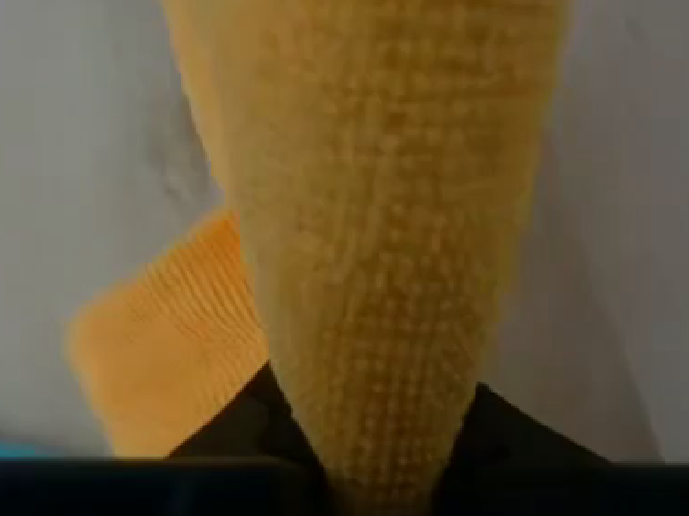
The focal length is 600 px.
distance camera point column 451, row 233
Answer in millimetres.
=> Close to 64 millimetres.
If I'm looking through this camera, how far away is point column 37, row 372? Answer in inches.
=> Around 6.7 inches.
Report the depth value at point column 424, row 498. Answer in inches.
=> Estimated at 2.8 inches.
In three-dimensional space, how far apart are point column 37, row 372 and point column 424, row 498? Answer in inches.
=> Around 5.6 inches.
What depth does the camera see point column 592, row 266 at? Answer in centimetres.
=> 14.6 centimetres or so.
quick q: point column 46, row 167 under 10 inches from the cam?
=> Yes
